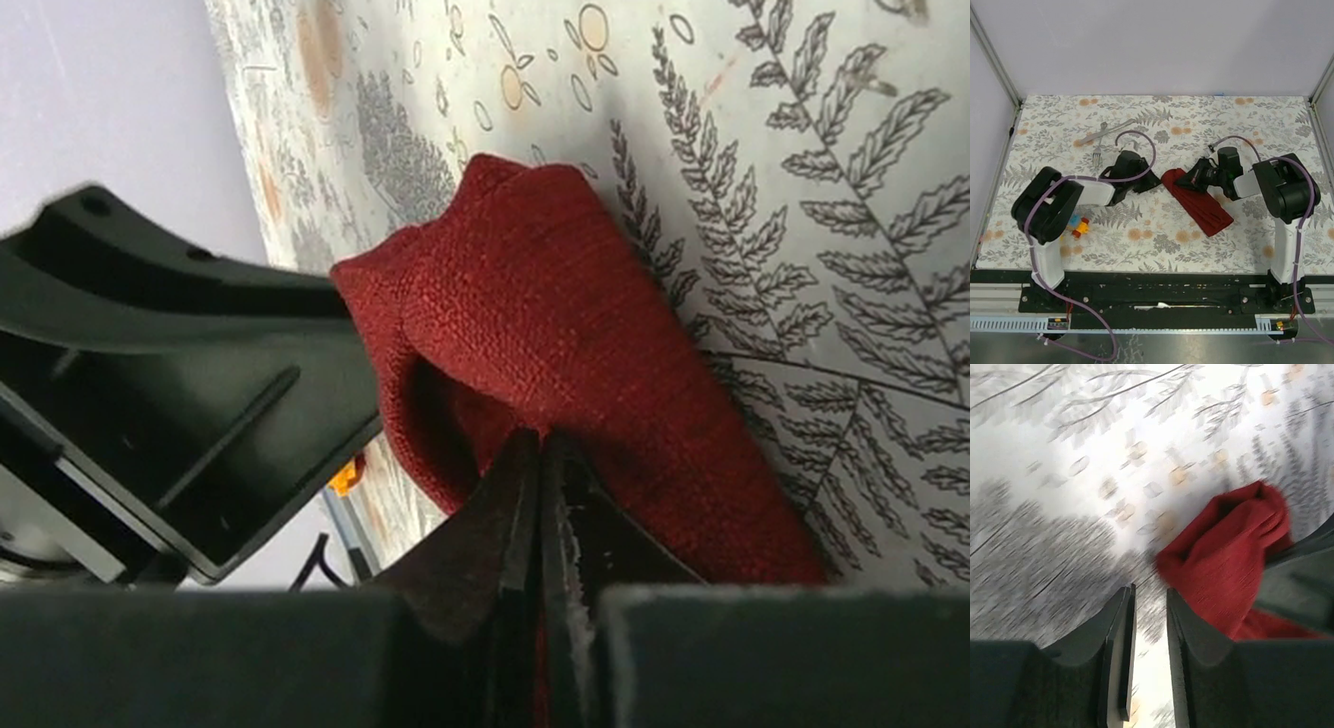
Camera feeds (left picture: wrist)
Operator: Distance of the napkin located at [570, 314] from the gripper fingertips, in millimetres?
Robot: 41
